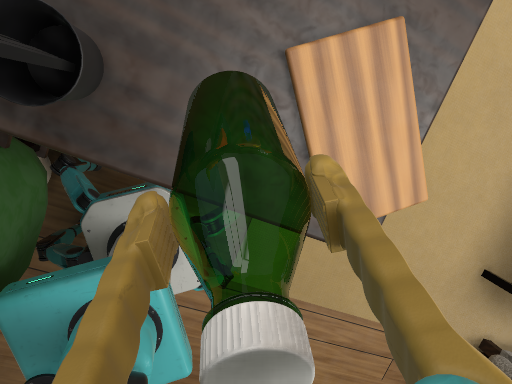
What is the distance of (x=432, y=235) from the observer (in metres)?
1.741

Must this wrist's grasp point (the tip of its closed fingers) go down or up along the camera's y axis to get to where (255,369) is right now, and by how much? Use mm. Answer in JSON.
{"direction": "down", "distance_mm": 43}

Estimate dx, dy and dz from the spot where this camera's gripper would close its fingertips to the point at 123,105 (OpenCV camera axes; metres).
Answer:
(-0.187, -0.133, 0.346)

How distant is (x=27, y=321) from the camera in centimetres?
62.0

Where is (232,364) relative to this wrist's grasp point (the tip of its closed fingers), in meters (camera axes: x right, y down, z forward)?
(0.002, 0.041, -0.080)

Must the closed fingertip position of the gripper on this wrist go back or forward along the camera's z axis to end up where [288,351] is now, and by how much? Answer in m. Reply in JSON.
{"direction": "back", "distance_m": 0.080}

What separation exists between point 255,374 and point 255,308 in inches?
0.70

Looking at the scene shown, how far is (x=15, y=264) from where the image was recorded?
0.783m

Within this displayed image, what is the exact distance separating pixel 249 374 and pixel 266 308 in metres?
0.018

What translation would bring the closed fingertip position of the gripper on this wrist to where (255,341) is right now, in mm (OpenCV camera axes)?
(8, 34, -80)

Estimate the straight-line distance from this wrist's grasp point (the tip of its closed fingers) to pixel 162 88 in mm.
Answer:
407

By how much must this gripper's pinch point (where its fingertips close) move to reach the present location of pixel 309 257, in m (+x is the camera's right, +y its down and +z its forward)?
(0.255, 0.296, 1.463)

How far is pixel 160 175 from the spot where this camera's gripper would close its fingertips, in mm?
409

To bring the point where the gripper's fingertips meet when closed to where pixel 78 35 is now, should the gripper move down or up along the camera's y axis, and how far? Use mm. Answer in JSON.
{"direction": "up", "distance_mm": 185}

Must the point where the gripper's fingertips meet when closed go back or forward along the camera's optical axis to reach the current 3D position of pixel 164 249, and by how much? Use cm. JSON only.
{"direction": "back", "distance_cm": 2.2}

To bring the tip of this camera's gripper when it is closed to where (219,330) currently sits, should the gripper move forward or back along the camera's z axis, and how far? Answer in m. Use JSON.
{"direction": "back", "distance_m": 0.073}

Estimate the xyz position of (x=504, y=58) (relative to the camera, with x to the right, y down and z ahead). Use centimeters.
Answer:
(109.9, -59.0, 157.1)

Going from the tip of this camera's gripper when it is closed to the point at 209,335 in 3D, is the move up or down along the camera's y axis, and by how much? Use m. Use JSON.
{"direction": "down", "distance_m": 0.037}

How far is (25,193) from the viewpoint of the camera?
0.754 metres

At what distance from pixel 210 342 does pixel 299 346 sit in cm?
2.5
